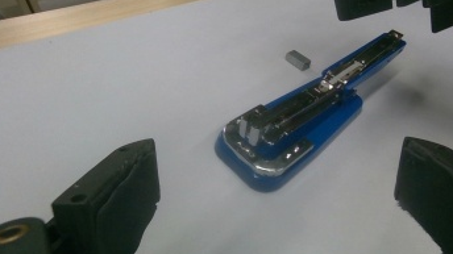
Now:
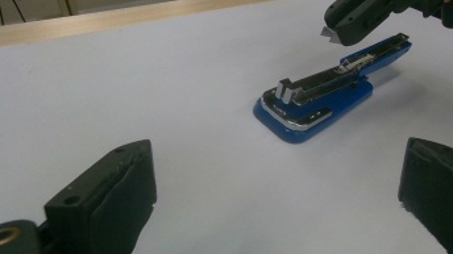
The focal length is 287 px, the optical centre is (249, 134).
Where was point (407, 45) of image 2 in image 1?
[402, 44]
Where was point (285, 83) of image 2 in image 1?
[249, 120]
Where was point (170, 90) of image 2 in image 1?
[110, 124]
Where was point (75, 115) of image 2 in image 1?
out of view
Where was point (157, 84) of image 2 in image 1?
[93, 117]
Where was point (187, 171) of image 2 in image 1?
hidden
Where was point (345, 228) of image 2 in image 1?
out of view
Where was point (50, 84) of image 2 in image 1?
out of view
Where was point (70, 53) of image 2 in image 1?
out of view
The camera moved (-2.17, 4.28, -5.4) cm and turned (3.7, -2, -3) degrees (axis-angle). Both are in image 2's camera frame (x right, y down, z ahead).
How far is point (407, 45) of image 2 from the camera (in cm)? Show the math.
Same point in image 1: (402, 44)
Lens distortion: small
Without the rotation = (402, 44) rotated by (-3.7, 2, 3) degrees = (416, 71)
Parallax in y = 71 − 45 = 26 px
Pixels from centre = 71 − 134 = -63 px
Depth = (focal length × move down − pixels from centre × move ahead) ÷ parallax = (287 × 4.28 − (-63) × (-5.4)) ÷ 26 = (1228.36 − 340.2) ÷ 26 = 888.16 ÷ 26 = 34.2 cm
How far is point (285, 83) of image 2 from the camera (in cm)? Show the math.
Same point in image 1: (249, 120)
Lens distortion: small
Without the rotation = (249, 120) rotated by (-3.7, 2, 3) degrees = (259, 139)
Parallax in y = 139 − 83 = 56 px
Pixels from centre = 139 − 134 = 5 px
Depth = (focal length × move down − pixels from centre × move ahead) ÷ parallax = (287 × 4.28 − 5 × (-5.4)) ÷ 56 = (1228.36 − (-27)) ÷ 56 = 1255.36 ÷ 56 = 22.4 cm
